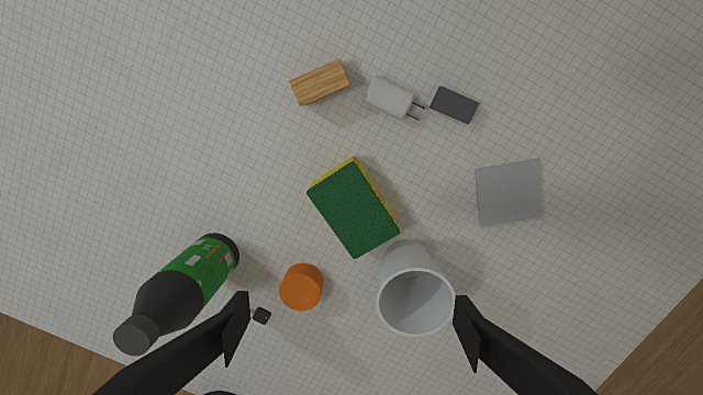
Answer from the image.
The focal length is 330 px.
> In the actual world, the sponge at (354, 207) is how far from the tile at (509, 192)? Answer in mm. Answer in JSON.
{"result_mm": 175}
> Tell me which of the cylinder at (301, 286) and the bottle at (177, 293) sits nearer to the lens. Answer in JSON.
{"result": "bottle"}
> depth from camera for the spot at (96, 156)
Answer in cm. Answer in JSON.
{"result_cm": 38.3}
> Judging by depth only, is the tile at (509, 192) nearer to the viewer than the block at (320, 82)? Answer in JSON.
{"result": false}
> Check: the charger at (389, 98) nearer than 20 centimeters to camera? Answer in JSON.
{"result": false}
